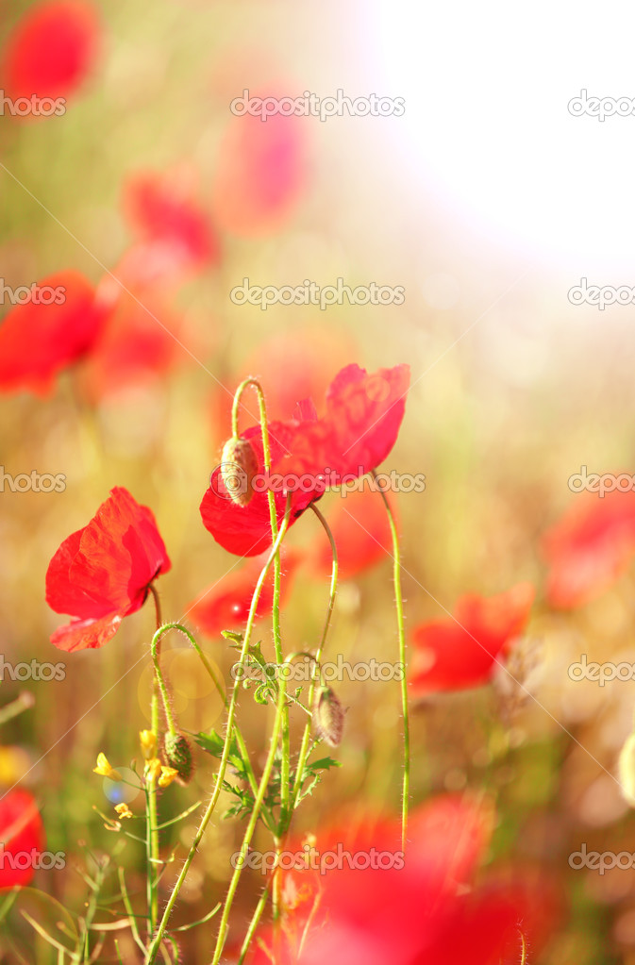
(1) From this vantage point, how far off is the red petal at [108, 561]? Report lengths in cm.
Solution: That's 39.4 centimeters.
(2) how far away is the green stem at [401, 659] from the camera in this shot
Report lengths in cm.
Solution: Its depth is about 36.0 centimeters.
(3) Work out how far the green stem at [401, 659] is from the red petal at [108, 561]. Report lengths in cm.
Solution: That's roughly 9.3 centimeters.
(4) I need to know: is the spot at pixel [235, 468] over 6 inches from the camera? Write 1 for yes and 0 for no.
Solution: 1
